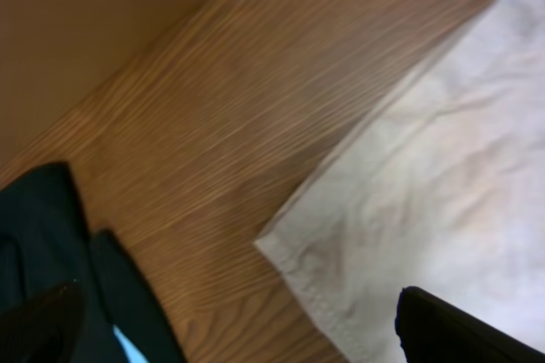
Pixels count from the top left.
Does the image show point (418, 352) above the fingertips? no
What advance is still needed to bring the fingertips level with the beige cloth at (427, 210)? roughly 13.8 cm
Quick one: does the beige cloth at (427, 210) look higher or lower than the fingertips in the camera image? higher
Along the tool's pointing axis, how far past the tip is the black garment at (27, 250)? roughly 22.1 cm
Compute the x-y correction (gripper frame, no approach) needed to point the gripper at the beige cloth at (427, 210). 13.7 cm right, 5.3 cm down
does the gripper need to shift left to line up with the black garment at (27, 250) yes
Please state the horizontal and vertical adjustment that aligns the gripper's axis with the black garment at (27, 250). 24.1 cm left, 15.5 cm down
